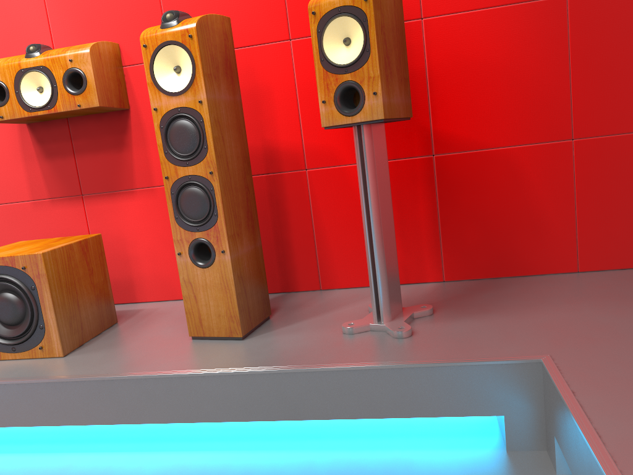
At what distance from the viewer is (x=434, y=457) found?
56.9 inches

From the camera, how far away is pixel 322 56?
1.59 metres

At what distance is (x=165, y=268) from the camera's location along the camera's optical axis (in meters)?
2.38

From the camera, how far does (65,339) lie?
185cm

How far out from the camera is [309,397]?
59.3 inches

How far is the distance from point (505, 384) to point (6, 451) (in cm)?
155

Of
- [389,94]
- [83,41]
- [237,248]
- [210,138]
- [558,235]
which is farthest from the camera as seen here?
[83,41]

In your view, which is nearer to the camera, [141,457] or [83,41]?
[141,457]

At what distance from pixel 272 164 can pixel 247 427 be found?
1.02 metres

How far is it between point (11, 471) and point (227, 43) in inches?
58.0

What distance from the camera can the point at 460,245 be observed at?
84.2 inches

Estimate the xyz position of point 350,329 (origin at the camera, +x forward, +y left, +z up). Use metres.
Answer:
(1.71, -0.11, -0.29)

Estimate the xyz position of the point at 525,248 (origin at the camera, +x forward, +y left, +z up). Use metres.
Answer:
(2.10, -0.80, -0.04)

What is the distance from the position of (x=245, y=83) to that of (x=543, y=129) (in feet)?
3.75

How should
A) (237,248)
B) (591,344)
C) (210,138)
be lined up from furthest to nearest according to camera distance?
(237,248)
(210,138)
(591,344)

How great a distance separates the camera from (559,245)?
2.08 meters

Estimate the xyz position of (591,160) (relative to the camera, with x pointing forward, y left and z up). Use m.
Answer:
(2.00, -1.00, 0.28)

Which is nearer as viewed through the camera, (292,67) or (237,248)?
(237,248)

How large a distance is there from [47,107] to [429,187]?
4.89 ft

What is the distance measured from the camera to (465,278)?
2160mm

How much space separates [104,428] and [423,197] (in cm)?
141

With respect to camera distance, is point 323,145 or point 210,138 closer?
point 210,138

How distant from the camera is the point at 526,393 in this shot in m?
1.40
